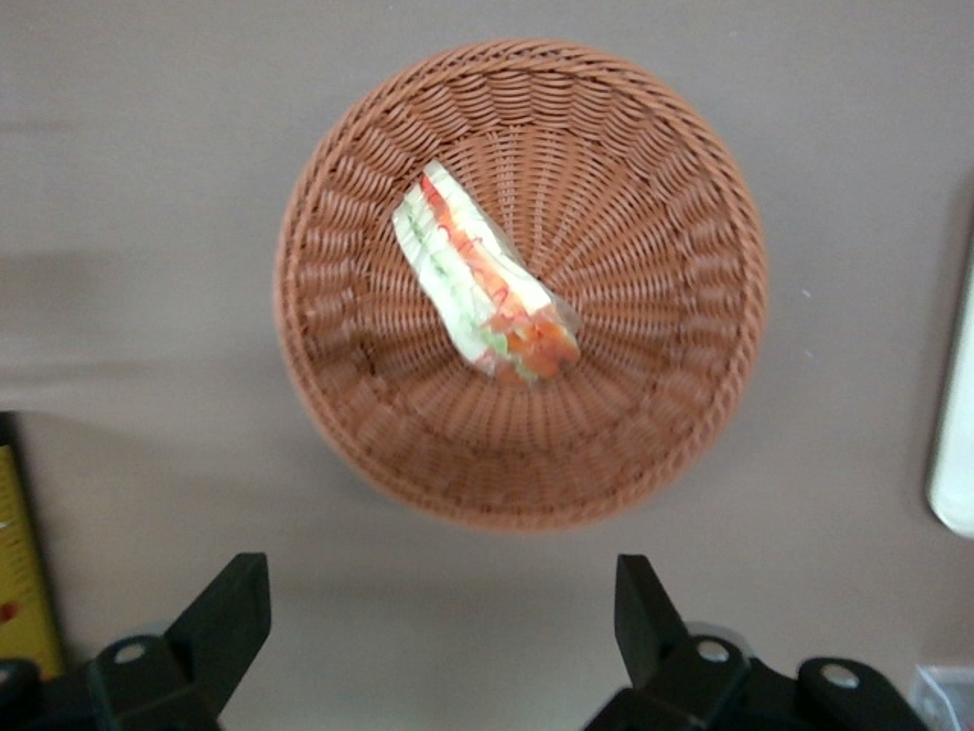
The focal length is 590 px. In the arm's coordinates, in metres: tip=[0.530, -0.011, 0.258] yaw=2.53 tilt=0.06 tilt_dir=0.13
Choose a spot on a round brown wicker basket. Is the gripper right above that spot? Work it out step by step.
Round brown wicker basket: at (614, 189)
Where the gripper would land: (485, 377)
Offset right in the picture ≈ 0.083 m
Offset up in the picture ≈ 0.122 m
Picture right, in the arm's axes = (cos(yaw), sin(yaw)) = (cos(2.53), sin(2.53)) = (-0.819, 0.574)
Picture up, in the arm's axes = (-sin(yaw), cos(yaw)) = (-0.574, -0.819)
Move = offset right * picture right + offset up * picture up = 0.083 * (-0.819, 0.574) + 0.122 * (-0.574, -0.819) = (-0.138, -0.052) m
Goal = tip + move = (0.530, -0.011) + (-0.138, -0.052) = (0.392, -0.063) m
Length of the move = sqrt((-0.138)^2 + (-0.052)^2) = 0.147 m
Lined up (within 0.02 m)? 0.147 >= 0.02, so no
